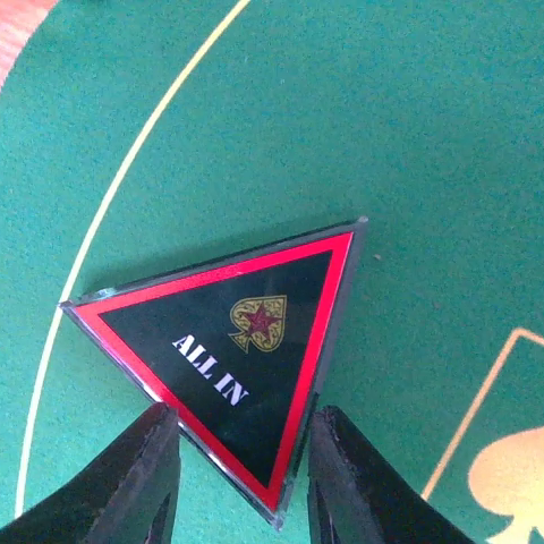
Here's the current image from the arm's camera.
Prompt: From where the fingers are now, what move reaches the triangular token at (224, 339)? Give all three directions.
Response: Left by 0.5 cm; up by 1.9 cm; forward by 0.5 cm.

